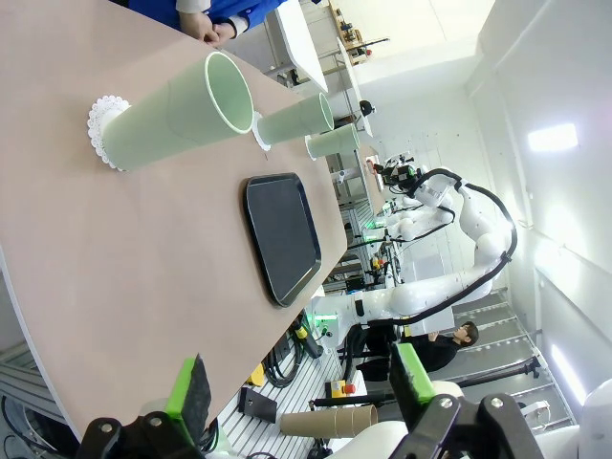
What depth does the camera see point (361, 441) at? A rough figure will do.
approx. 0.4 metres
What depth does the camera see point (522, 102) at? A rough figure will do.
approx. 3.1 metres
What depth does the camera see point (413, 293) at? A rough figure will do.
approx. 1.1 metres
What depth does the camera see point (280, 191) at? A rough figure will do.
approx. 0.8 metres
